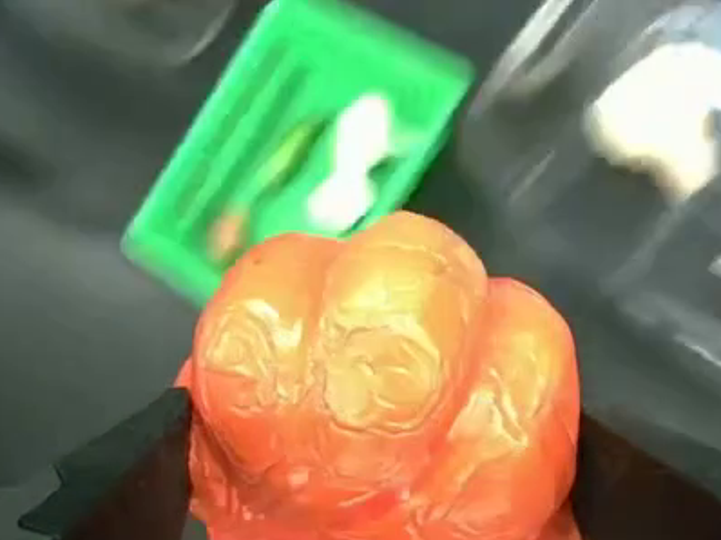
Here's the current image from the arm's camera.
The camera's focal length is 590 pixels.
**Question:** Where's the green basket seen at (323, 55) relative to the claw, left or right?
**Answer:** It's left for the green basket seen at (323, 55).

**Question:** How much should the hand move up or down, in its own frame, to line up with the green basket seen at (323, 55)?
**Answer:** It's 81mm up in the gripper's frame.

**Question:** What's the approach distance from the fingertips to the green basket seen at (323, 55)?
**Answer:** Approx. 269mm.

